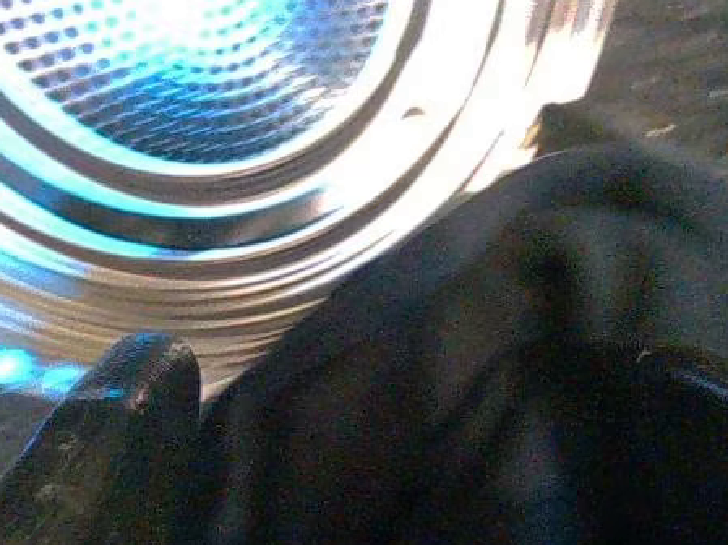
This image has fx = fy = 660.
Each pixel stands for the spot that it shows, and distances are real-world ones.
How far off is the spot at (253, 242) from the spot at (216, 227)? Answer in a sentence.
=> The distance separating the spot at (216, 227) and the spot at (253, 242) is roughly 2.9 cm.
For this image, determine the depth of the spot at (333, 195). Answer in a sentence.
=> The camera depth at the spot at (333, 195) is 51.5 cm.
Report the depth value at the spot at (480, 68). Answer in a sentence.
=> Along the camera's viewing axis, the spot at (480, 68) is 51.1 cm out.
